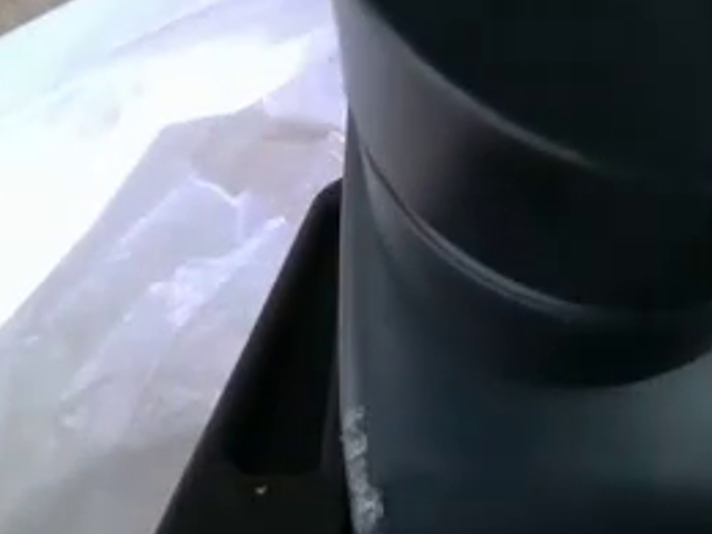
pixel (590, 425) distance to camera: 7.0 cm
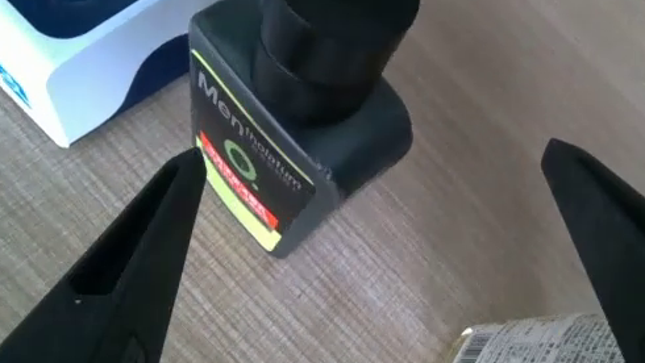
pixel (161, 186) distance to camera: 9.9 cm
